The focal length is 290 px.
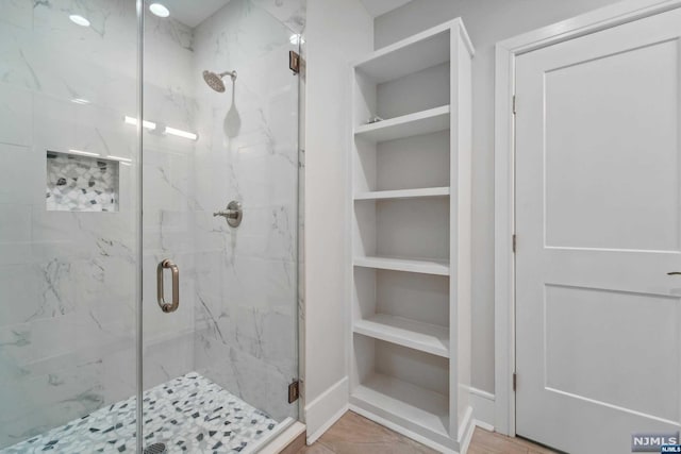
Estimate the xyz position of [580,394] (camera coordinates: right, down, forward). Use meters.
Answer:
(1.16, 0.81, 1.39)

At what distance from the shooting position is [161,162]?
1434 mm

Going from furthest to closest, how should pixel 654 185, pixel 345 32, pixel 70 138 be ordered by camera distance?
1. pixel 345 32
2. pixel 70 138
3. pixel 654 185

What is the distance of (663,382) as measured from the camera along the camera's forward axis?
1.23 metres

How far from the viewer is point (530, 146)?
4.92 ft

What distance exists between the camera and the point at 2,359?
1310 mm

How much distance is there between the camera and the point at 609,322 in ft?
4.39

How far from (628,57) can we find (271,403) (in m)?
2.41

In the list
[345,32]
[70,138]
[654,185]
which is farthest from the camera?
[345,32]

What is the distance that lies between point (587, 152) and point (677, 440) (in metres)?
1.28

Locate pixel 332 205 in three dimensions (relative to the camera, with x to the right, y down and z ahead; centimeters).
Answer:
(-5, -13, 172)

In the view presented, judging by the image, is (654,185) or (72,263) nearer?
(654,185)

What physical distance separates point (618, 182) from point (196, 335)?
2296 millimetres

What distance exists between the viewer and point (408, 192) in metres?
1.57

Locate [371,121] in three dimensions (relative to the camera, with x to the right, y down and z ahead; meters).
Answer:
(0.20, -0.66, 1.80)

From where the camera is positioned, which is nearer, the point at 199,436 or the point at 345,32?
the point at 199,436

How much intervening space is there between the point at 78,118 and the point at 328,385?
196 cm

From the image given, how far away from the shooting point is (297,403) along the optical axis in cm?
153

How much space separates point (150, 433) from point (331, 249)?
123 centimetres

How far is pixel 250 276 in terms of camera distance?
5.34 feet

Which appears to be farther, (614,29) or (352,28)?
(352,28)

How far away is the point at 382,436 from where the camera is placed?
154 cm

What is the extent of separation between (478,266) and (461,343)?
447 millimetres
